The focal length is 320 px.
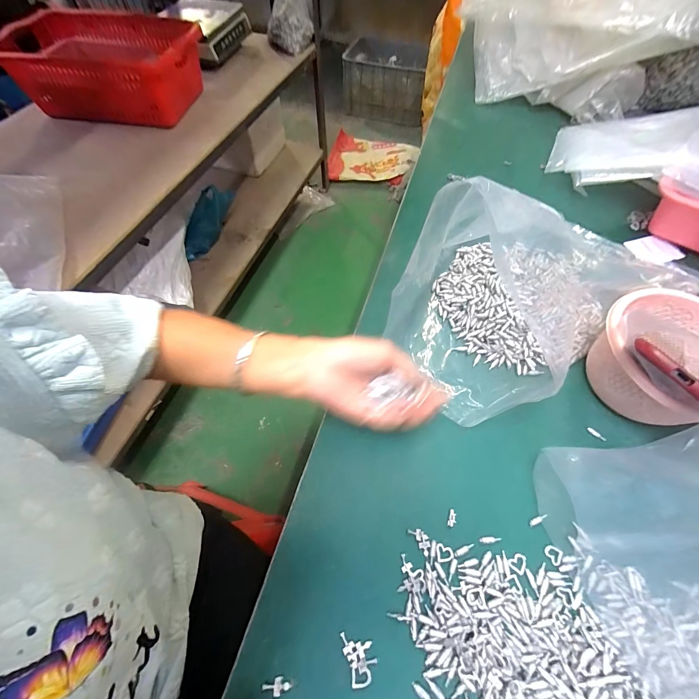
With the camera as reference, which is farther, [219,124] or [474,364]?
[219,124]

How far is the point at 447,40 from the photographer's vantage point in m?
1.203

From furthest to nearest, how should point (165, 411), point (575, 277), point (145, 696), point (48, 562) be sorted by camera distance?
point (165, 411) → point (575, 277) → point (145, 696) → point (48, 562)

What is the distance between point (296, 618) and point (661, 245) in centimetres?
72.1

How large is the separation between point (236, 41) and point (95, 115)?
51.7 cm

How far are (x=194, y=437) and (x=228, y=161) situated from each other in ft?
3.832

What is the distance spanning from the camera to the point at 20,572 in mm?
160

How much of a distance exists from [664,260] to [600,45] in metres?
0.456

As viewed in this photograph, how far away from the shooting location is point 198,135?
896 mm

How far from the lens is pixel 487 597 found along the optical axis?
28.0 centimetres

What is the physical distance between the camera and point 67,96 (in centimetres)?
84.8

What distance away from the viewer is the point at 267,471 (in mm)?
1008

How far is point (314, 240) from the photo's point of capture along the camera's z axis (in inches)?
58.62

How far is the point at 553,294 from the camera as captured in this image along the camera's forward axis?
0.440 metres

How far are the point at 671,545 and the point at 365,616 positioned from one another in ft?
0.842

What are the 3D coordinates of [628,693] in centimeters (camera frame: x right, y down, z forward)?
(21.3, 26.2, 24.6)

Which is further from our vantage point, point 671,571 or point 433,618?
point 671,571

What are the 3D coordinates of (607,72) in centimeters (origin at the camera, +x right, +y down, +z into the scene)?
(51.9, -55.8, 65.0)

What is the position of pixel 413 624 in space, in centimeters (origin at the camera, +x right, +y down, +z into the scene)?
(5.3, 22.9, 26.9)

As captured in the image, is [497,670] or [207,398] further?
[207,398]

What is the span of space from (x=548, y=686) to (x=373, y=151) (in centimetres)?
205.3

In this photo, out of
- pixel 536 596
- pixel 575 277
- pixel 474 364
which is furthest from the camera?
pixel 575 277

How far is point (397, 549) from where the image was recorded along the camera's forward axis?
0.297 meters
